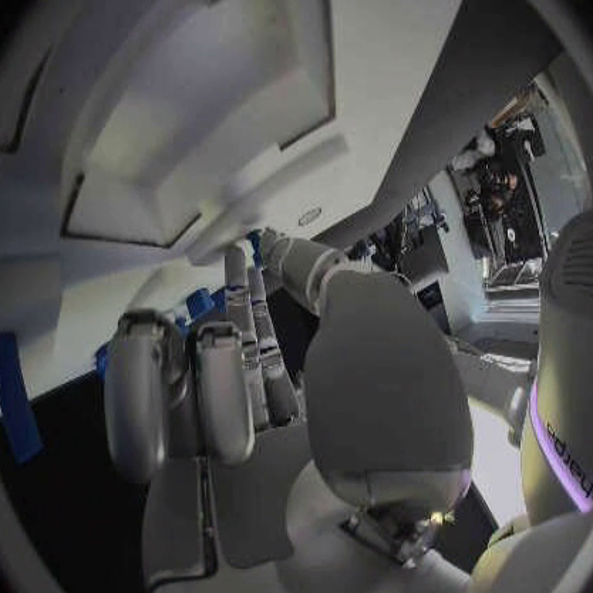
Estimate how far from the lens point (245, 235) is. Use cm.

Roughly 12.7 centimeters.

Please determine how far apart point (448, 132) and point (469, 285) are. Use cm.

Around 330.4 centimeters.

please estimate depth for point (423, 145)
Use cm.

About 13.8 centimeters.

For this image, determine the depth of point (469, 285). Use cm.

It's 224.0 centimeters away.

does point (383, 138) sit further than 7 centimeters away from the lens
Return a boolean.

true

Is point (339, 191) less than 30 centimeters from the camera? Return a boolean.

true

